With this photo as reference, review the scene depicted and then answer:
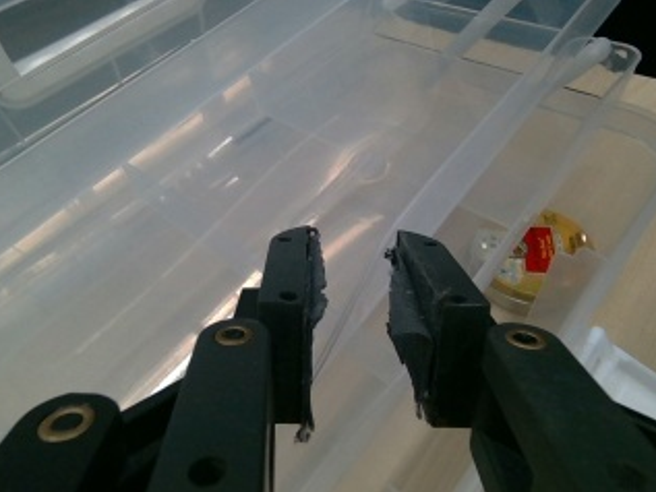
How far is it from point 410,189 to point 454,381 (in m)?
0.258

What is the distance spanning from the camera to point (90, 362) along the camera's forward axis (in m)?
0.283

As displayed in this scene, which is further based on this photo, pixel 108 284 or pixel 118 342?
pixel 108 284

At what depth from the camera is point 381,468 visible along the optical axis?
0.240 metres

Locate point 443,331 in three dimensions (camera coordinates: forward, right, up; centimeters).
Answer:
(7.7, 2.0, -1.5)

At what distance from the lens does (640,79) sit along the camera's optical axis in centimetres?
41.8

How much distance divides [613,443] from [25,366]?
33.0 cm

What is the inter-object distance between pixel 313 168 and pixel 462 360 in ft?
0.946

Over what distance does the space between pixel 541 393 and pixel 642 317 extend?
27.0cm

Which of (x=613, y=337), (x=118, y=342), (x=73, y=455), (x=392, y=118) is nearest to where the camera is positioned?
(x=73, y=455)

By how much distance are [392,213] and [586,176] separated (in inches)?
5.34

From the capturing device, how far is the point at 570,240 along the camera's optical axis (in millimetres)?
285

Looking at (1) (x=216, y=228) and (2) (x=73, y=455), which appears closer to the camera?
(2) (x=73, y=455)

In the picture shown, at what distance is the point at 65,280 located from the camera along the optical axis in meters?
0.315

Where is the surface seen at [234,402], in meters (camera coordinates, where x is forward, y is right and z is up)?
(0.058, -0.012, -0.020)

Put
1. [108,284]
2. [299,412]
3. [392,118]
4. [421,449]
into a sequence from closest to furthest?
[299,412] → [421,449] → [108,284] → [392,118]

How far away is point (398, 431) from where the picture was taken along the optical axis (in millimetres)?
251

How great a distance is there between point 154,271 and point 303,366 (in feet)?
0.874

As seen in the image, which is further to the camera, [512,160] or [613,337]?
[512,160]

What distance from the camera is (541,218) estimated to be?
0.306 m

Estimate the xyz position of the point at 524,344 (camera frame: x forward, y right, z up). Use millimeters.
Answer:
(74, 32, -16)

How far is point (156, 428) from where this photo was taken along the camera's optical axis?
67 millimetres

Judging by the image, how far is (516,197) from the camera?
1.032 feet
